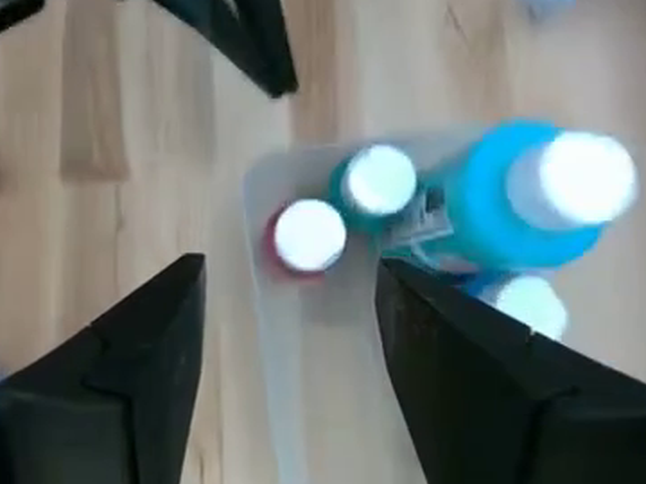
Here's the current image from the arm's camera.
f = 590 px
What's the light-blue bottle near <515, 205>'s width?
0.048 m

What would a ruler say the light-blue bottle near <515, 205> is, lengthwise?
0.076 m

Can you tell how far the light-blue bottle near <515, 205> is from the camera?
0.181 m

